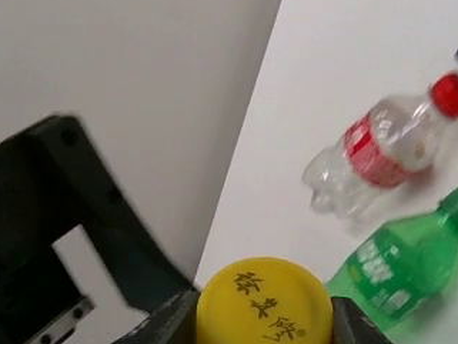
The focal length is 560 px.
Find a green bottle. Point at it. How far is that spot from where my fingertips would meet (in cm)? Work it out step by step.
Where the fingertips would meet: pixel (264, 312), depth ≈ 14.9 cm
Green bottle: pixel (410, 259), depth ≈ 37.9 cm
Forward = object depth - fingertip depth = 37.9 - 14.9 = 23.0 cm
Right of the fingertips ≈ 8.9 cm
Down from the fingertips ≈ -1.0 cm
Straight-line distance = √(forward² + right² + down²) = √(23.0² + 8.9² + (-1.0)²) = 24.7 cm
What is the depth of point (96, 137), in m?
0.742
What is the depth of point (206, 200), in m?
0.841
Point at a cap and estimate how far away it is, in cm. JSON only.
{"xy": [264, 311], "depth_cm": 13.5}
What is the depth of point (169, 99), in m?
0.763
